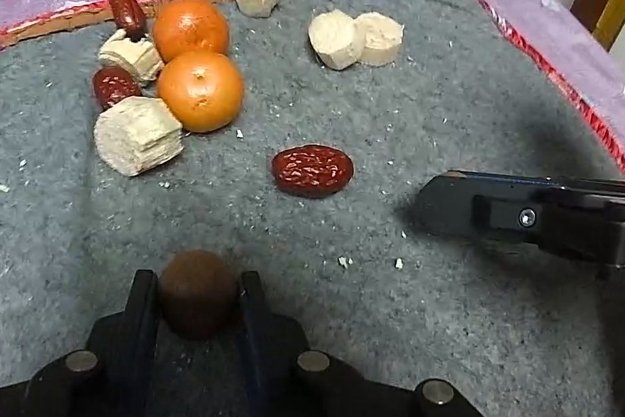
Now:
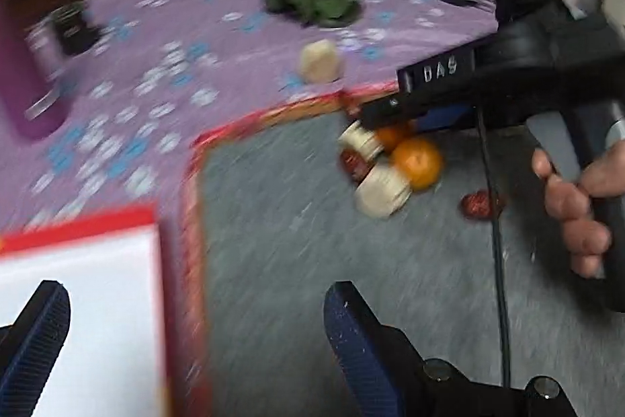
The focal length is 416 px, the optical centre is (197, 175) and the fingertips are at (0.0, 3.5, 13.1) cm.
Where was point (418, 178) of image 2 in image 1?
[196, 111]
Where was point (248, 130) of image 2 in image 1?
out of view
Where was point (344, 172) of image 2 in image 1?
[94, 104]
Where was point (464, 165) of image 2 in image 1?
[288, 103]
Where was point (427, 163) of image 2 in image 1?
[214, 87]
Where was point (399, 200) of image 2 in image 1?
[162, 150]
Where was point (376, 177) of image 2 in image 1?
[123, 107]
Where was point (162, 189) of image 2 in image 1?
out of view
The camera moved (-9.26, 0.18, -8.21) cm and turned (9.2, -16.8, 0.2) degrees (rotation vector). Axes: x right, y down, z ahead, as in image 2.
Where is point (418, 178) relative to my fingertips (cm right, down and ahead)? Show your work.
In image 1: (196, 111)
Lens distortion: too large to triangulate
Estimated depth ≈ 23.5 cm
Right of the camera ≈ 13.9 cm
Down from the camera ≈ 0.2 cm
From the fingertips = (right, down, depth) − fingertips = (13.9, 0.2, 23.5) − (0.0, 3.5, 13.1) = (13.9, -3.3, 10.4) cm
Between the fingers? no
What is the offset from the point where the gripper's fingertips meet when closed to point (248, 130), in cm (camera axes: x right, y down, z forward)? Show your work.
In image 1: out of view, so can't triangulate
Estimated depth ≈ 31.9 cm
Right of the camera = (x − centre x) × depth / focal length = (248 − 197) × 31.9 / 416 = 3.9 cm
Down from the camera = (y − centre y) × depth / focal length = (130 − 175) × 31.9 / 416 = -3.5 cm
From the fingertips = (right, down, depth) − fingertips = (3.9, -3.5, 31.9) − (0.0, 3.5, 13.1) = (3.9, -7.0, 18.8) cm
Between the fingers? no
